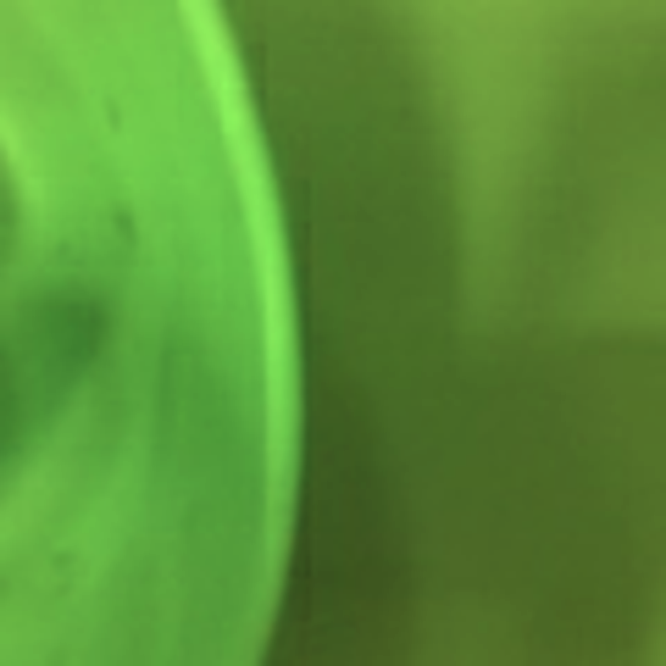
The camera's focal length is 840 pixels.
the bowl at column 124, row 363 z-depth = 9.8 centimeters
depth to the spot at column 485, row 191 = 10.2 centimeters
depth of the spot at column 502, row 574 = 11.6 centimeters
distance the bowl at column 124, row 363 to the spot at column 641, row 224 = 6.4 centimeters
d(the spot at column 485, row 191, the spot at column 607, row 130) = 1.6 centimeters
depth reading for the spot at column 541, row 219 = 10.3 centimeters
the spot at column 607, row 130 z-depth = 10.0 centimeters
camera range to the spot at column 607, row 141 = 10.0 centimeters
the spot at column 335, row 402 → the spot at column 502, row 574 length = 3.4 centimeters
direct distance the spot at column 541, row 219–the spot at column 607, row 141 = 1.2 centimeters
